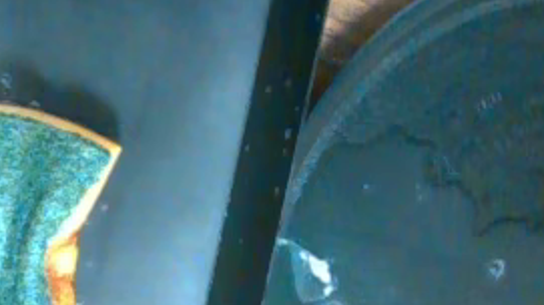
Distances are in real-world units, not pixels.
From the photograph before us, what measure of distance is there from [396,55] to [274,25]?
0.192ft

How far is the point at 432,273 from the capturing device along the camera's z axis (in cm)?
32.0

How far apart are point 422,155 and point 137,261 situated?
141 mm

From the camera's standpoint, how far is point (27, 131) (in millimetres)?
225

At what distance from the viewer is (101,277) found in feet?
0.855

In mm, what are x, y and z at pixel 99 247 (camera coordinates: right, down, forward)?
(-71, 39, 260)

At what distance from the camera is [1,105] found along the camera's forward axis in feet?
0.805

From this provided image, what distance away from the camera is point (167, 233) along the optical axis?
27.2 cm

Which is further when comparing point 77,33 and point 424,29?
point 424,29

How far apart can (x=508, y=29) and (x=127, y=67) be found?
18.3cm

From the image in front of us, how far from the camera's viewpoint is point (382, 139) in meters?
0.307

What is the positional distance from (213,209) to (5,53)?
0.351ft

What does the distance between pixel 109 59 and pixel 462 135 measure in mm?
169

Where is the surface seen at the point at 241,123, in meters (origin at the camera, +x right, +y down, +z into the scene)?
(-0.014, -0.012, 0.284)

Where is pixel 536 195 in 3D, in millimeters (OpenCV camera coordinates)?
(128, 22, 342)

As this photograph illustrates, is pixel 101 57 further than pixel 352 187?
No

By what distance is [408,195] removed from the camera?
0.313 metres

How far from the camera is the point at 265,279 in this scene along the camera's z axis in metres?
0.256

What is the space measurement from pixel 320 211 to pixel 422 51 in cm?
8.8

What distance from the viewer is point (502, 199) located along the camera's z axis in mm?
334

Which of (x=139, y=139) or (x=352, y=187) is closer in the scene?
(x=139, y=139)
